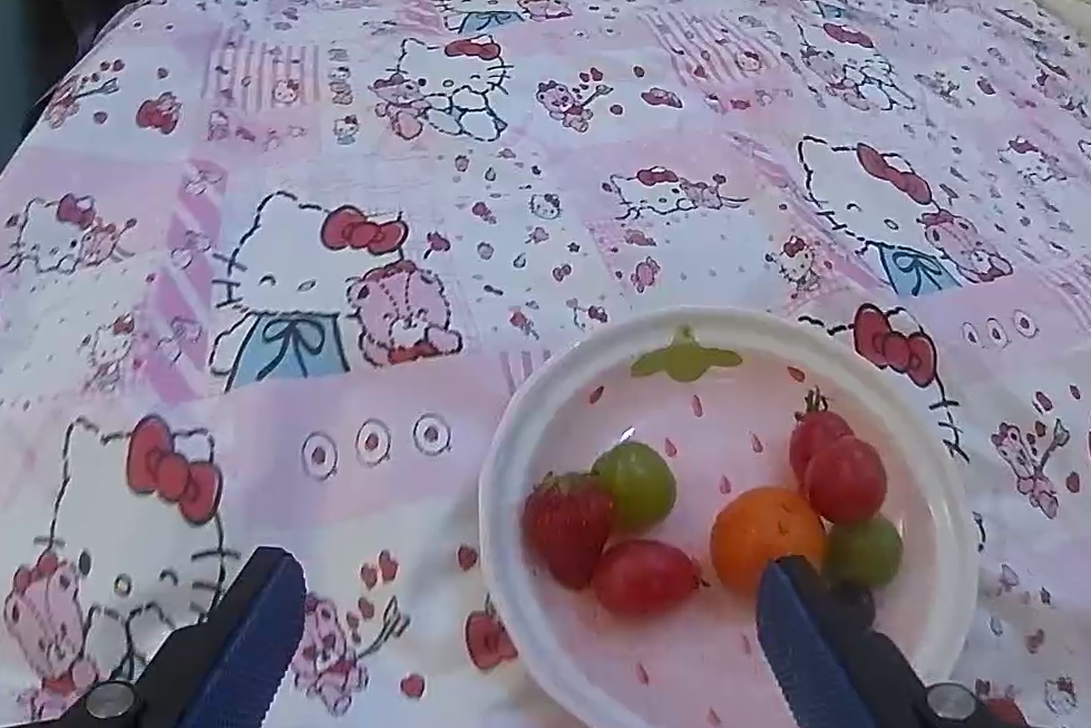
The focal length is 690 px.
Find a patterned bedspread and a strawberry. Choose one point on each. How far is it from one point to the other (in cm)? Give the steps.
Patterned bedspread: pixel (358, 287), depth ≈ 29.5 cm
Strawberry: pixel (565, 525), depth ≈ 22.8 cm
Offset in the image plane ≈ 12.5 cm
Depth offset = 29.5 - 22.8 = 6.7 cm
Distance = √(offset in the image plane² + depth offset²) = √(12.5² + 6.7²) = 14.2 cm
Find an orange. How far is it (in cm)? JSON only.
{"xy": [765, 534], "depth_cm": 22.3}
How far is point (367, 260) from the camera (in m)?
0.312
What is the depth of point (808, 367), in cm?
29.0
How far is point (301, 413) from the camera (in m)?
0.258
